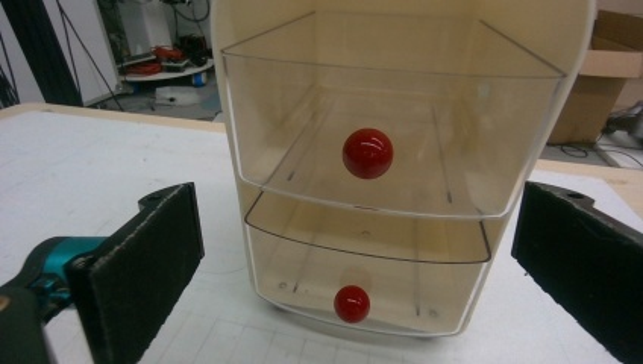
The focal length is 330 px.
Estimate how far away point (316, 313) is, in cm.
18.7
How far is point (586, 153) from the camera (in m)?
1.738
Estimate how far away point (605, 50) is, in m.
1.674
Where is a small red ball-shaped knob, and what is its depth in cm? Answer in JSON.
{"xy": [367, 155], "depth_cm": 10.8}
